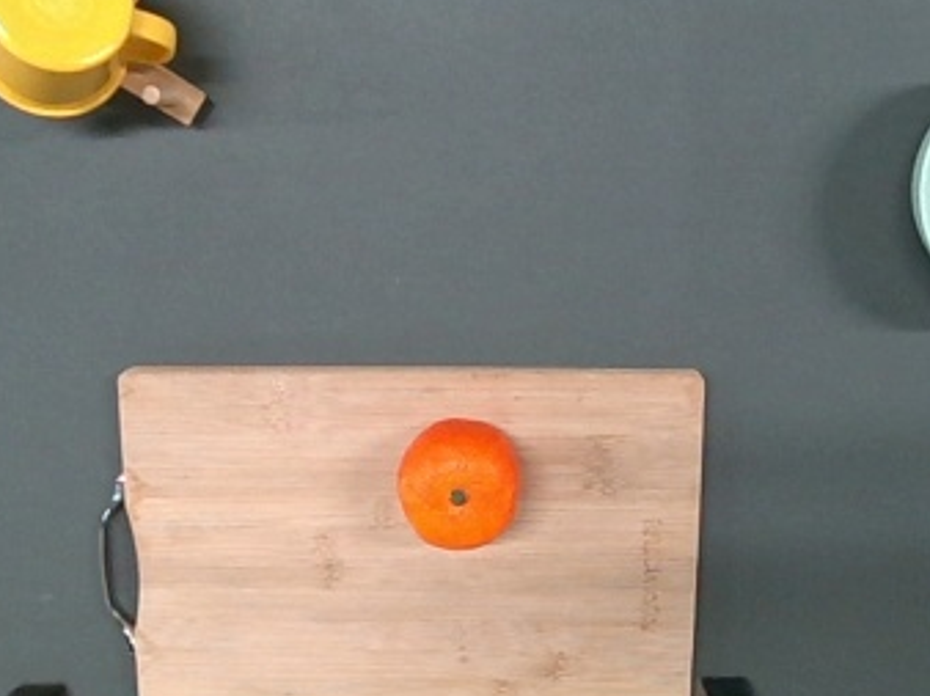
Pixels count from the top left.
If a claw at its widest opening fit the orange seen at (458,471) with no room to spare, could it pick up the bamboo cutting board seen at (304,631)?
Answer:
No
If the camera pans steadily, which direction, left or right, makes the bamboo cutting board seen at (304,631) drop out of view soonest?
Answer:
Right
To fill a windowsill from end to end, which would you need a smaller number of, the bamboo cutting board seen at (304,631) or the orange seen at (458,471)?
Answer:
The bamboo cutting board
